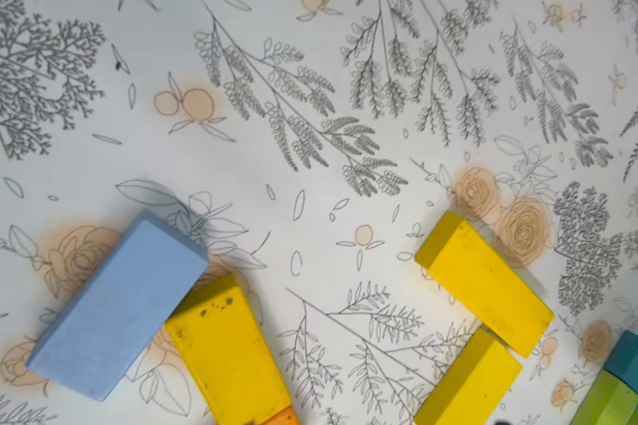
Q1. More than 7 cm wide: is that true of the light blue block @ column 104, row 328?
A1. No.

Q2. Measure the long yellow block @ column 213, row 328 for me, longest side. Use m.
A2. 0.062

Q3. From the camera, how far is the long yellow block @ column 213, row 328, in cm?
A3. 17.4

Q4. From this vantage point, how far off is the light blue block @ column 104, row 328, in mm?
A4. 157

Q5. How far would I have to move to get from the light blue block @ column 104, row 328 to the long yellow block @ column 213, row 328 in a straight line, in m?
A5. 0.037

